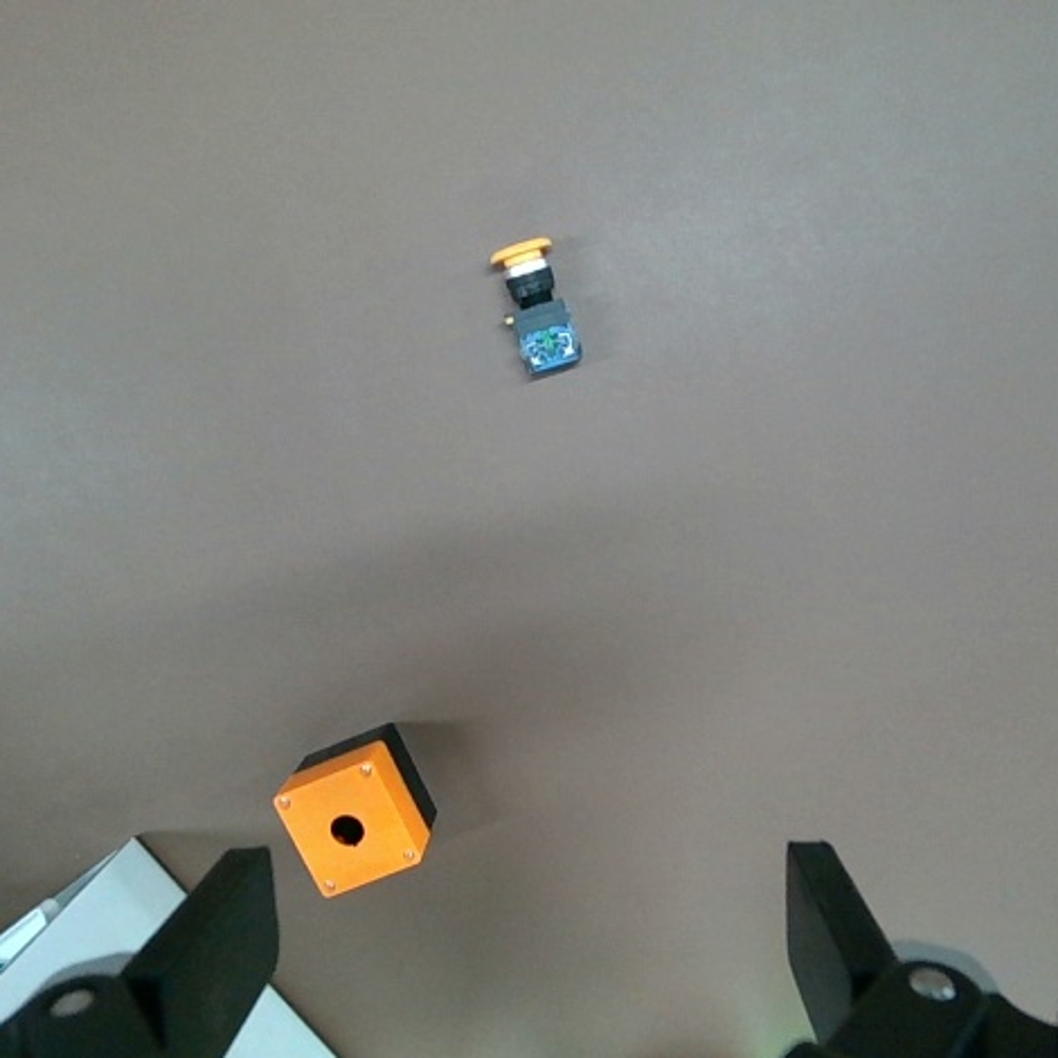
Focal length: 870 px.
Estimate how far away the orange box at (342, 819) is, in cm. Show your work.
Real size ≈ 8.9 cm
Edge pixels: (294, 842), (423, 783)
Apparent size = √((423 - 294)² + (842 - 783)²) = 142 px
Depth = focal length × real size / apparent size = 870 × 8.9 / 142 = 54.5 cm
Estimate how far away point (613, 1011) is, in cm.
64.7
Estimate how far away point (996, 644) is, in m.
0.589
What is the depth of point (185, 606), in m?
0.591
